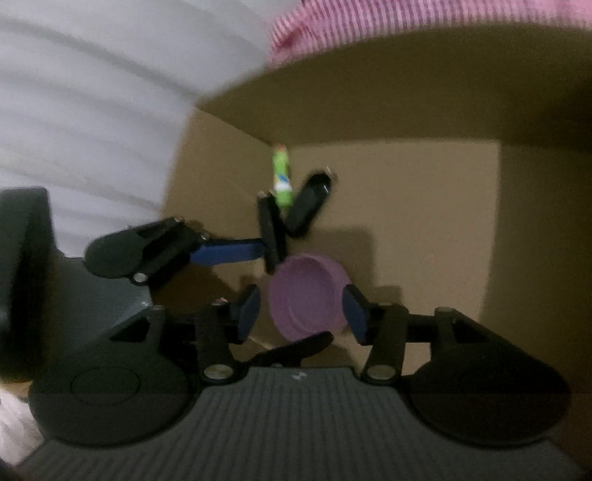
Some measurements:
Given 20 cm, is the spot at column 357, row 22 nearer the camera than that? No.
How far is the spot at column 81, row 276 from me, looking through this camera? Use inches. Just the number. 5.1
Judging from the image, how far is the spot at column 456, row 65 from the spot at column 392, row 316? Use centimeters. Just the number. 12.2
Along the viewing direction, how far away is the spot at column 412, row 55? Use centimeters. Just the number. 11.0
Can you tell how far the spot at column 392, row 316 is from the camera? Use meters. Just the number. 0.089
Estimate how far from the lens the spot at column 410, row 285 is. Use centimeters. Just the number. 19.3
